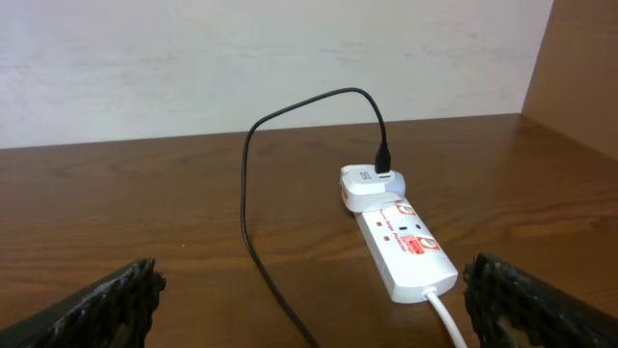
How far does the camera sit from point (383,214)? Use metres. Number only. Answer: 0.342
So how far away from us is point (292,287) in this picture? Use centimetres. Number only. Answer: 29.3
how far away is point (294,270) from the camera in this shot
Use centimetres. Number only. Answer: 31.1
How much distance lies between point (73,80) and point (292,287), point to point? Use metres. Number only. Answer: 0.516
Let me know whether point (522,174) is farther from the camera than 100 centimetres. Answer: No.
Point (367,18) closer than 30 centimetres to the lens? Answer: No.
